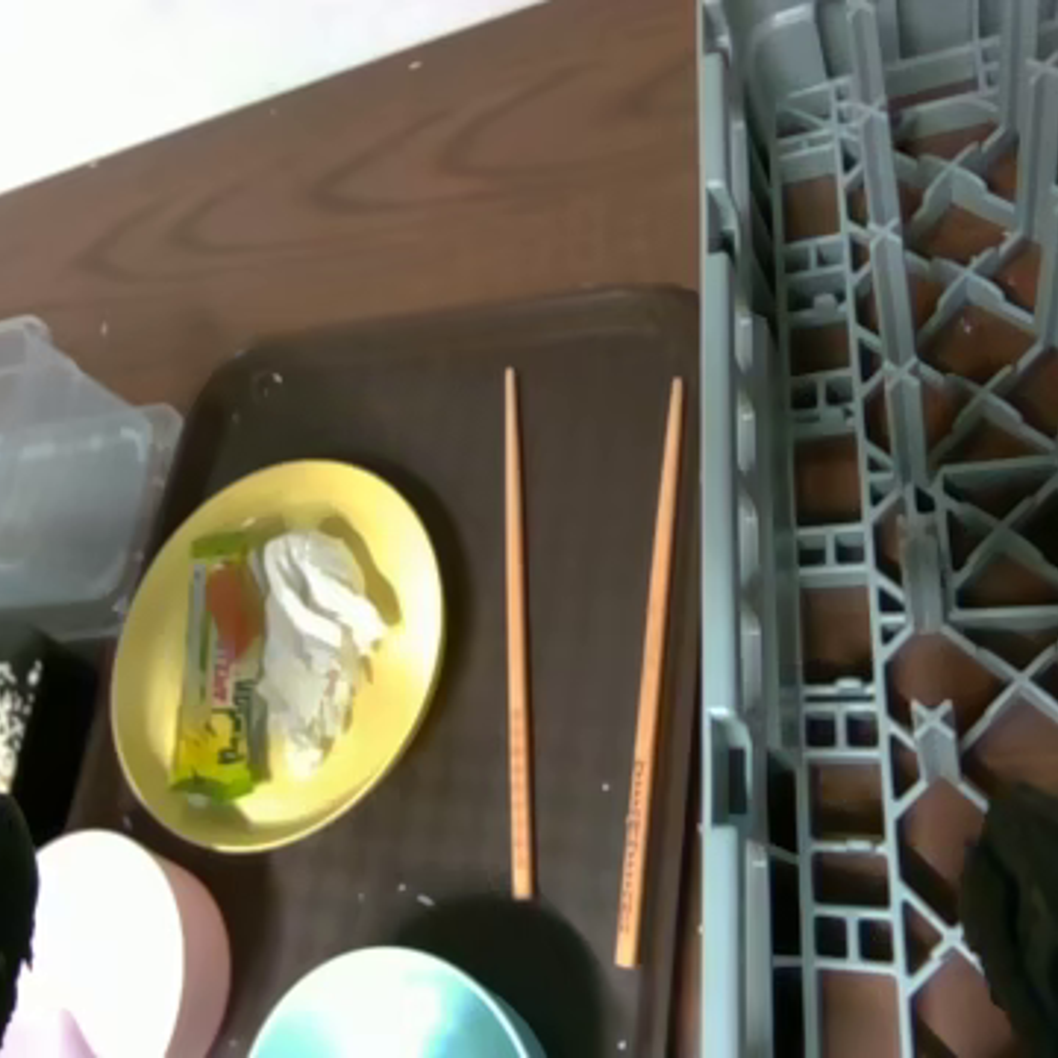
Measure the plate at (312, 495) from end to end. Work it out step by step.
Real size ≈ 18.4 cm
Edges: (215, 846), (343, 464)
Size in the image = √((343 − 215)² + (846 − 464)²) = 403 px
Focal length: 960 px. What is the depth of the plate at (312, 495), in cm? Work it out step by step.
Distance = focal length × real size / size in the image = 960 × 18.4 / 403 = 43.8 cm
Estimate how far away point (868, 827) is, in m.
0.322
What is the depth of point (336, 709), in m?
0.423
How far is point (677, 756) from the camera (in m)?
0.356
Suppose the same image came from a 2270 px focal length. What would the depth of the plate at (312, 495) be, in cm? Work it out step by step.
Distance = focal length × real size / size in the image = 2270 × 18.4 / 403 = 103.6 cm
